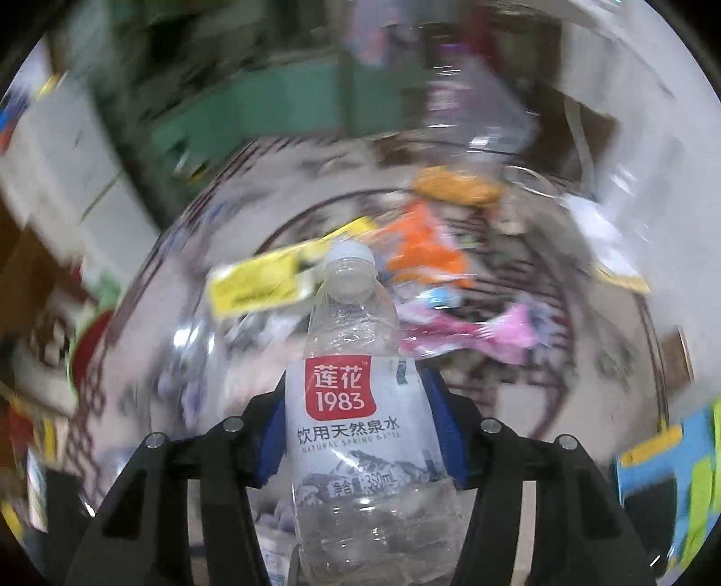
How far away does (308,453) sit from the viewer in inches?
2.97

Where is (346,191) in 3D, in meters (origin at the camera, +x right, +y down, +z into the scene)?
(-0.025, -0.193, 0.448)

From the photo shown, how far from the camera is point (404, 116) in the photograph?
3.113 ft

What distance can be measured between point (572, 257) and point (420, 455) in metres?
0.45

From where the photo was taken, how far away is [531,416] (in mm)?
231

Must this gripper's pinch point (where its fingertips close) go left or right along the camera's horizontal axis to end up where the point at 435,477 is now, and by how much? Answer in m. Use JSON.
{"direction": "right", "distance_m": 0.021}

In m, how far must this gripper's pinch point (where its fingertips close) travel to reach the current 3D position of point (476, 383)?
0.18

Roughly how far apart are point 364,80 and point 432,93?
27.78 inches

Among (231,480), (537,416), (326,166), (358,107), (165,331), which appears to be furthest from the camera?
(358,107)

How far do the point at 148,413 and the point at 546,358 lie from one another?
479 mm

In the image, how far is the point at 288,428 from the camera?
0.09 m

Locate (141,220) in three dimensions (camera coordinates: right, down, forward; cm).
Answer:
(-150.0, -57.1, 138.7)

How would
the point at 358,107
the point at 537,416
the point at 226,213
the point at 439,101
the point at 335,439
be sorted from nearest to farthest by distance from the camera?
the point at 335,439 < the point at 537,416 < the point at 439,101 < the point at 226,213 < the point at 358,107

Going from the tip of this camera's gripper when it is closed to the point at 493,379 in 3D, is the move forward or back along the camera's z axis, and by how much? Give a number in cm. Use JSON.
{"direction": "forward", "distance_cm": 12.9}

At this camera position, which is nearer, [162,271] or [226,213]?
[162,271]

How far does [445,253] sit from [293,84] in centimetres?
260.0

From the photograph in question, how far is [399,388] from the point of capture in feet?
0.30

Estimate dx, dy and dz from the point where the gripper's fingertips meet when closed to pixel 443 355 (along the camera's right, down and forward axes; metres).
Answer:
(0.085, 0.018, 0.148)

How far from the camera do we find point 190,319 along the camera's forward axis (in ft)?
1.03

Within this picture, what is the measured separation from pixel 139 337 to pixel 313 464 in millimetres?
380

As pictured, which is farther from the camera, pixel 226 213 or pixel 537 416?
pixel 226 213

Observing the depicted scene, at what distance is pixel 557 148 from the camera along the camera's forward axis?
0.57m

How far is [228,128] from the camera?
2.04m

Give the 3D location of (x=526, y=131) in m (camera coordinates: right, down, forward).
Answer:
(0.311, -0.324, 0.377)

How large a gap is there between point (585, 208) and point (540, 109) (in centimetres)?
49.9

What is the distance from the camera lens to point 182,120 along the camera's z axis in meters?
1.44

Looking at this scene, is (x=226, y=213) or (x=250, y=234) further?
(x=226, y=213)
